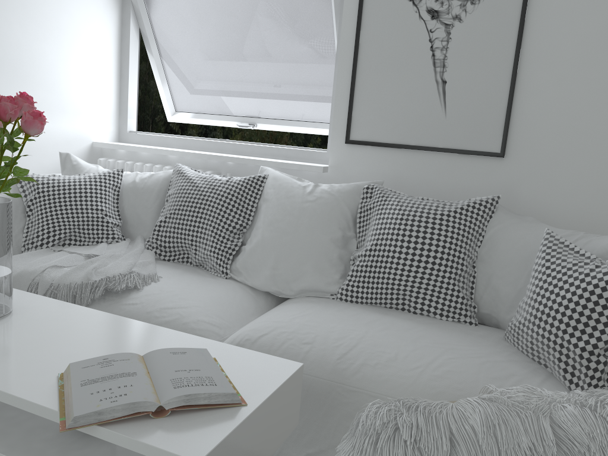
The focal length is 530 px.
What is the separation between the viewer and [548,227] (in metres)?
1.86

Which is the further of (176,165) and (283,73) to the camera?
(283,73)

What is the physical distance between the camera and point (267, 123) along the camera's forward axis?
10.6 ft

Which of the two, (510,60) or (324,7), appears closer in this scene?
(510,60)

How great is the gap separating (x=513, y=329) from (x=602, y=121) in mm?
1029

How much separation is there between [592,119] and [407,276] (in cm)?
104

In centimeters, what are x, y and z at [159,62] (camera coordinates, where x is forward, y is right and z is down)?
(328, -90, -103)

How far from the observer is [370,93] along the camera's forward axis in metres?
2.45

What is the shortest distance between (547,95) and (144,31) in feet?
7.51

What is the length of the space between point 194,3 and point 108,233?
56.7 inches

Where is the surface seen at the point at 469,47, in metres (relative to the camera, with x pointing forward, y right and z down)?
(2.26, 0.71, -0.78)

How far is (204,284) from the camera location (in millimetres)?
2043

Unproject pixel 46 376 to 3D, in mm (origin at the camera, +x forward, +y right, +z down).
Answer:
(1102, -538, 311)

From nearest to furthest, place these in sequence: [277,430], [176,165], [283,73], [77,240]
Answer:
[277,430] → [77,240] → [176,165] → [283,73]

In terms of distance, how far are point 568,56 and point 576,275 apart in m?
1.10

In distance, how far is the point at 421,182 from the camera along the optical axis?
7.93 ft

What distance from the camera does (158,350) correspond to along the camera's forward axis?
3.90ft

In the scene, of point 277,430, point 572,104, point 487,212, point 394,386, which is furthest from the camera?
point 572,104

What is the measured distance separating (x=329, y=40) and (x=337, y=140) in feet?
2.03

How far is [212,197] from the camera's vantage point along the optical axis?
2.29m

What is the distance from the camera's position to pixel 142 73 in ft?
26.8

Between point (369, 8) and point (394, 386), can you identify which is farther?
point (369, 8)

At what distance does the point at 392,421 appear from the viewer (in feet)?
2.52
